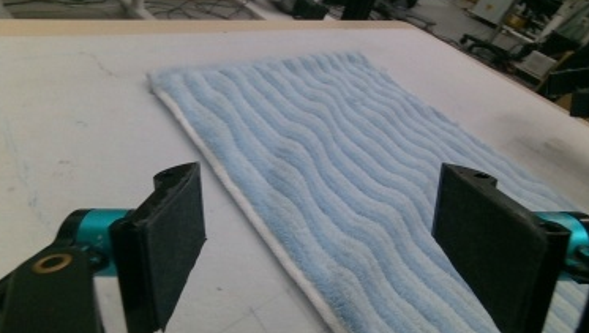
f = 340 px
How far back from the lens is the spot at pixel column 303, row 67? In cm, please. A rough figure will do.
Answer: It's 35 centimeters away.
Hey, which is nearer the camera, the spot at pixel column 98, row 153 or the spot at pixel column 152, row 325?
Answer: That would be the spot at pixel column 152, row 325.
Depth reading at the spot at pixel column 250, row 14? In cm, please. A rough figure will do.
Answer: About 228 centimeters from the camera.
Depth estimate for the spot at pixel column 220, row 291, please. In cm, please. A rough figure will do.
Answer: 15 centimeters or so.
